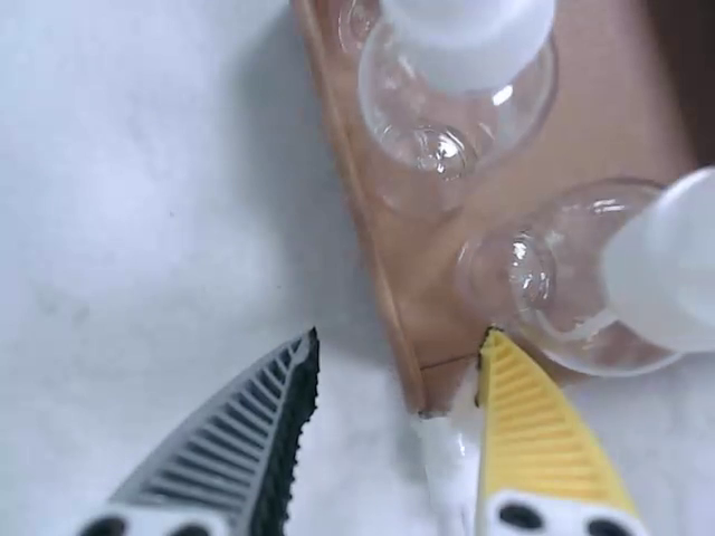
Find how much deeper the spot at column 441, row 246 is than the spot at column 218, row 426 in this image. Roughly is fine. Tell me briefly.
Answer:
by 4 inches
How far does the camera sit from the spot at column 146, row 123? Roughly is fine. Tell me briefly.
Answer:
It's about 8 inches away.
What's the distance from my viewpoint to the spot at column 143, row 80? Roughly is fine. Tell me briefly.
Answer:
8 inches from the camera.
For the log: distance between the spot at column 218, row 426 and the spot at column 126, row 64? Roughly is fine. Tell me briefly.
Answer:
Roughly 6 inches.
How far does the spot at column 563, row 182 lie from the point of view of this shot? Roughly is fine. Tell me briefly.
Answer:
Roughly 7 inches.
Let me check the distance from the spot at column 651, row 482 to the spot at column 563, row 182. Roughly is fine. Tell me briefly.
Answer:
4 inches
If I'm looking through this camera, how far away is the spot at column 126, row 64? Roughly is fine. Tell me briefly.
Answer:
Around 8 inches.
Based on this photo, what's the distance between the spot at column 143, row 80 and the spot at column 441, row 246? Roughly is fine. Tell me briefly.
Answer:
About 5 inches.
